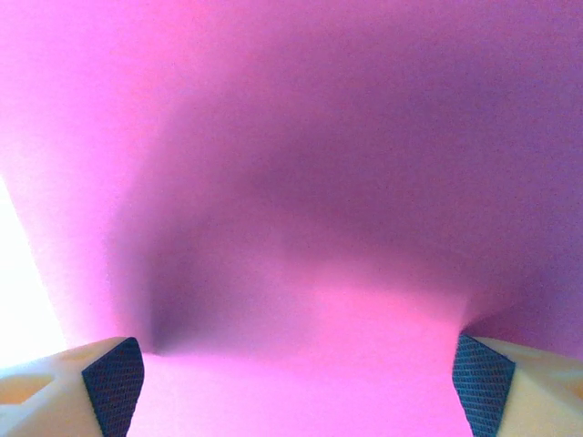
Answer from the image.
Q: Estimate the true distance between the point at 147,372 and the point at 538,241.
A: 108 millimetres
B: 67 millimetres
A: A: 108 millimetres
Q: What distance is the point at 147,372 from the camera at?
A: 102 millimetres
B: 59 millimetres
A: A: 102 millimetres
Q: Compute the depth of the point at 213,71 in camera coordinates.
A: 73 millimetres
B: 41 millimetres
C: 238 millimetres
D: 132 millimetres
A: A: 73 millimetres
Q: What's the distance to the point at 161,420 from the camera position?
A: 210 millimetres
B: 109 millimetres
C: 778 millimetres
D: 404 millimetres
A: B: 109 millimetres
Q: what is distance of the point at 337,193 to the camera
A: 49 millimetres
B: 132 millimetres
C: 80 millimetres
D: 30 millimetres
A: C: 80 millimetres
